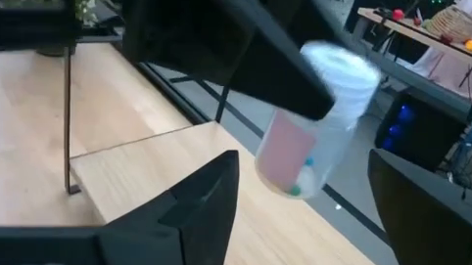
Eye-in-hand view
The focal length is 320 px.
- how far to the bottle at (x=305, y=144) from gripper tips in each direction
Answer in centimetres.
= 0.1 to the right, 0.2 up, 0.9 forward
